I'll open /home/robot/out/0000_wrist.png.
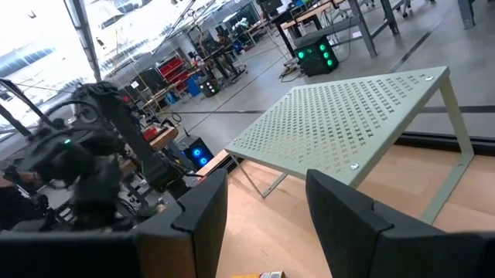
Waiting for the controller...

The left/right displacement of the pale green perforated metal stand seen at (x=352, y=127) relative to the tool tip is 129 millimeters to the right.
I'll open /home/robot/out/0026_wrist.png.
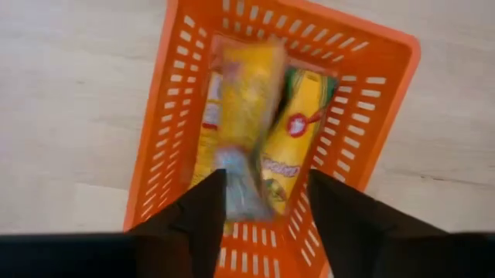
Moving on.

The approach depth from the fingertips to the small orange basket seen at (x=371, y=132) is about 20 millimeters.
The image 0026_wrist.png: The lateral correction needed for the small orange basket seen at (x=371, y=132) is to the right.
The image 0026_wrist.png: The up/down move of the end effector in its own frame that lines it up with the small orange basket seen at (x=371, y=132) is 15 millimeters up.
